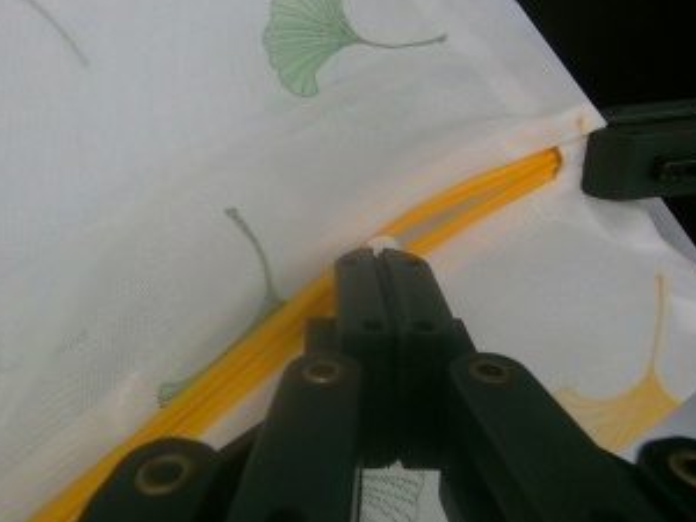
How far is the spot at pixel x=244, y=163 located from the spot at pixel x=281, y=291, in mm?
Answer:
55 millimetres.
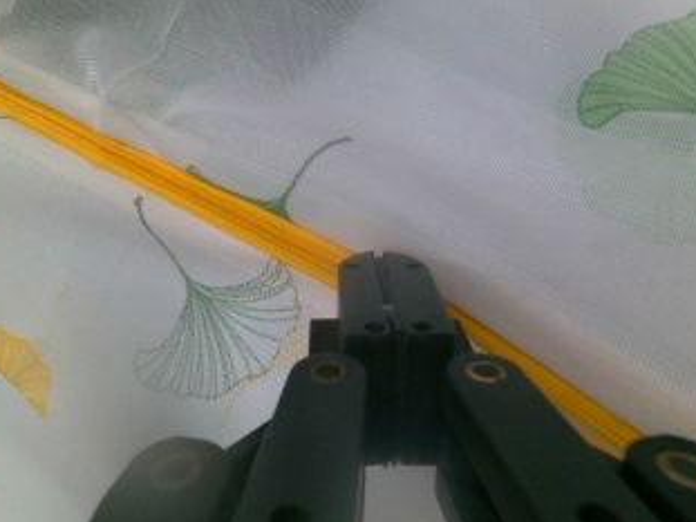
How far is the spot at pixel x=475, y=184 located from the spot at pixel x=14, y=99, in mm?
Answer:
179 millimetres.
